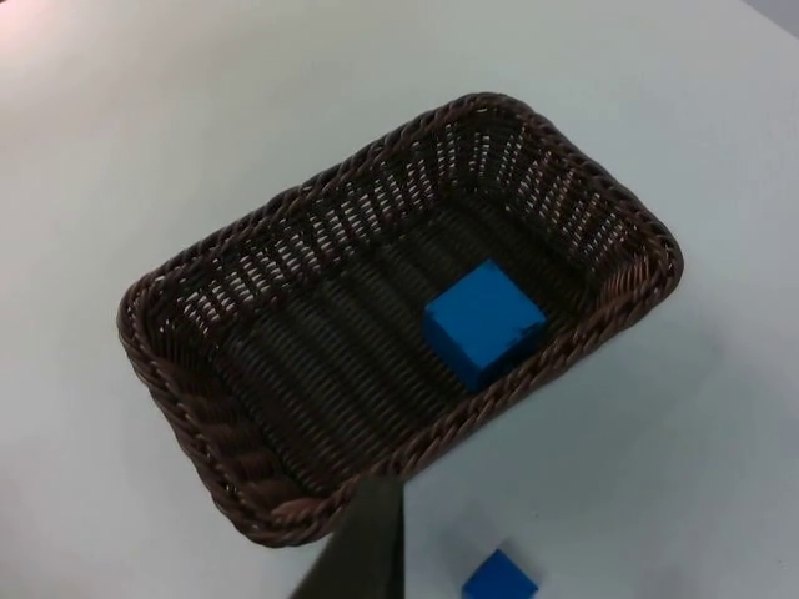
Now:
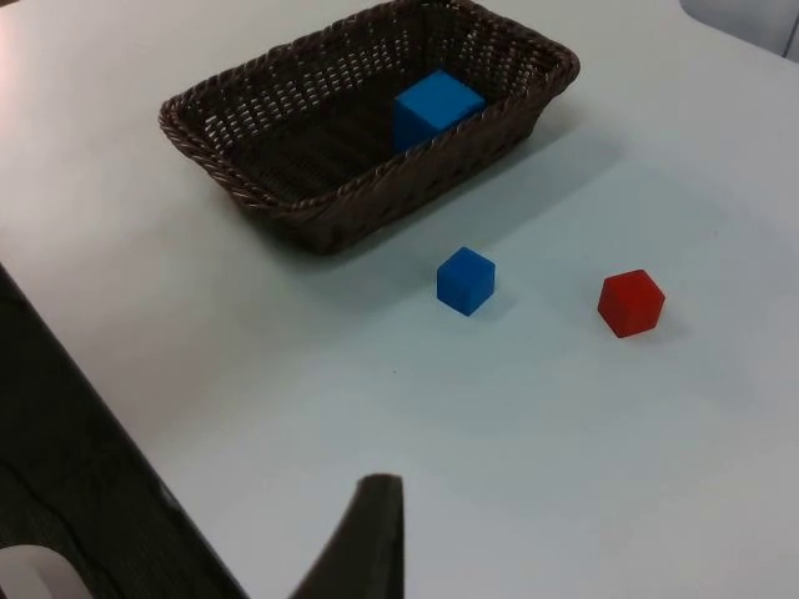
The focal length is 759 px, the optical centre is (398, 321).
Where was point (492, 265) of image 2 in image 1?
[534, 588]
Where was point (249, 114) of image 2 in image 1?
[241, 281]
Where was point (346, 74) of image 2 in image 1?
[370, 212]
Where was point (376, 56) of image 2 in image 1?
[411, 183]
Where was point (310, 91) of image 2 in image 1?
[321, 241]
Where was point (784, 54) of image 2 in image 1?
out of view
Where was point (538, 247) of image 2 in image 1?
[598, 518]
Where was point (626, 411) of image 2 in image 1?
out of view
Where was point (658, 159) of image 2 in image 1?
[770, 369]
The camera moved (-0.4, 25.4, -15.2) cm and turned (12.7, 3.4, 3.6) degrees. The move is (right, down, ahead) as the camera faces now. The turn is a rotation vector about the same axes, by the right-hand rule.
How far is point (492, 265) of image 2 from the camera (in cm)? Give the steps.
In image 1: (534, 588)
Lens distortion: small
Corrected for the turn = (534, 588) rotated by (-12.7, -3.4, -3.6) degrees = (524, 784)
Disparity in y = 784 - 265 = 519 px
Pixels from centre = 784 - 321 = 463 px
Depth = (focal length * move down - pixels from centre * move ahead) / disparity = (759 * 25.4 - 463 * (-15.2)) / 519 = (19278.6 - (-7037.6)) / 519 = 26316.2 / 519 = 50.7 cm
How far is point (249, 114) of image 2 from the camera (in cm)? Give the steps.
In image 1: (241, 281)
Lens distortion: small
Corrected for the turn = (241, 281) rotated by (-12.7, -3.4, -3.6) degrees = (194, 463)
Disparity in y = 463 - 114 = 349 px
Pixels from centre = 463 - 321 = 142 px
Depth = (focal length * move down - pixels from centre * move ahead) / disparity = (759 * 25.4 - 142 * (-15.2)) / 349 = (19278.6 - (-2158.4)) / 349 = 21437 / 349 = 61.4 cm
